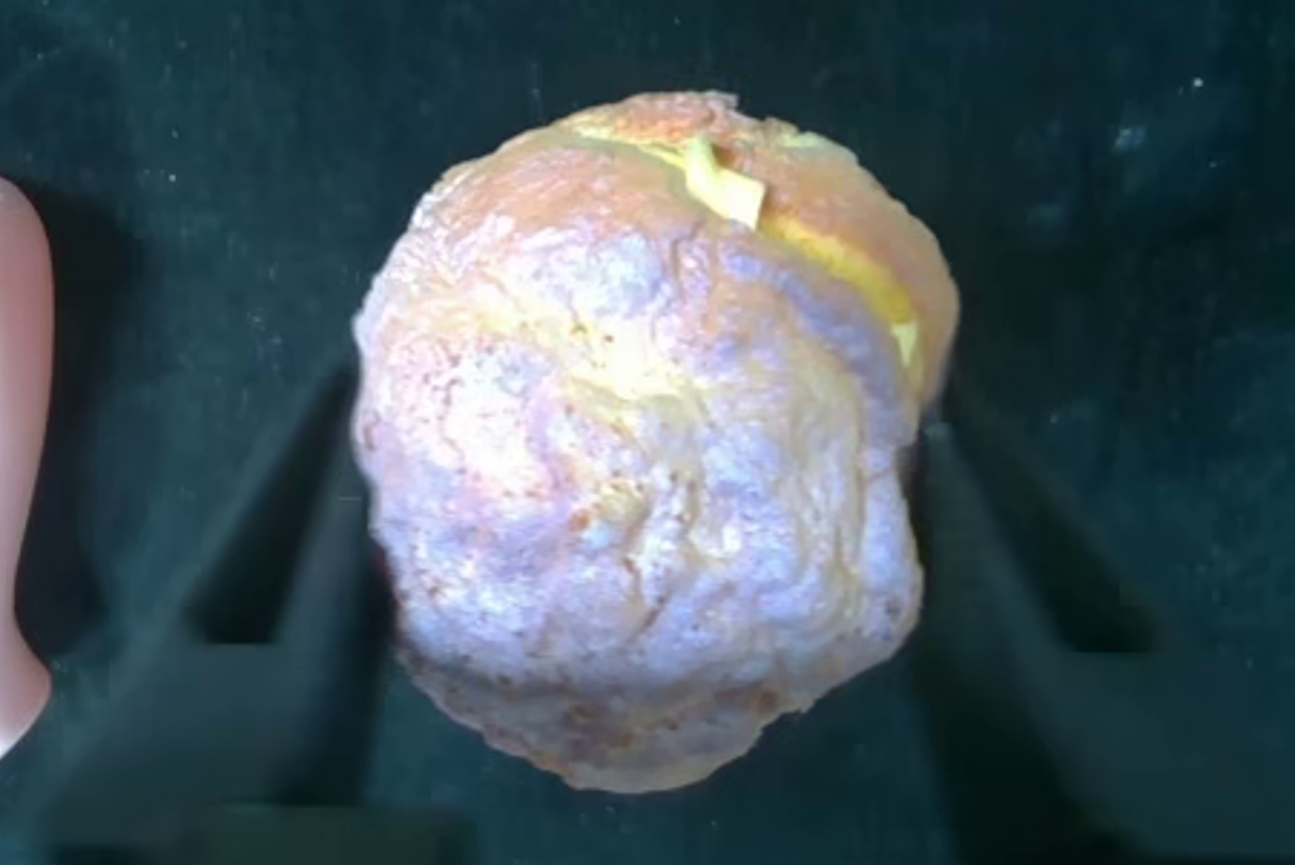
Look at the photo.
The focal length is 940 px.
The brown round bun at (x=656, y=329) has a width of 0.059 meters.
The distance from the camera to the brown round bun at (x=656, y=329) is 0.090 meters.
